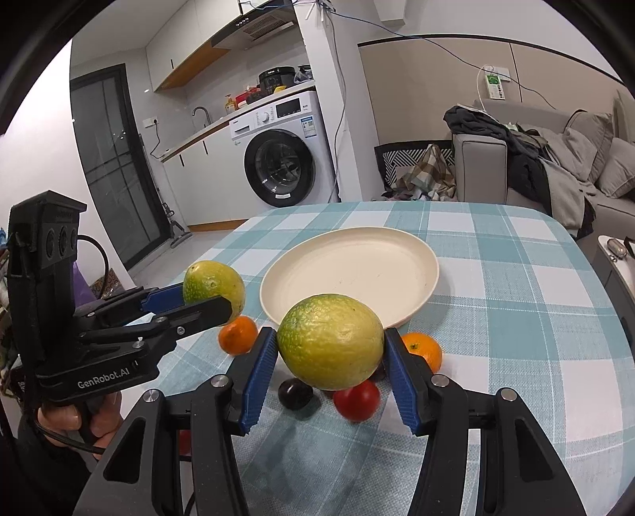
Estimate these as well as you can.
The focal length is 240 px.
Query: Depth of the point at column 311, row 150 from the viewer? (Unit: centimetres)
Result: 118.3
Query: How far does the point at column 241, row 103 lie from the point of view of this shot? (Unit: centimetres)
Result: 138.5
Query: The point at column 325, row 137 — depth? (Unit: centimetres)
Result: 114.3
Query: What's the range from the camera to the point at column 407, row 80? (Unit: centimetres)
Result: 120.7
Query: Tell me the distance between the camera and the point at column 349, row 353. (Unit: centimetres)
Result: 9.7
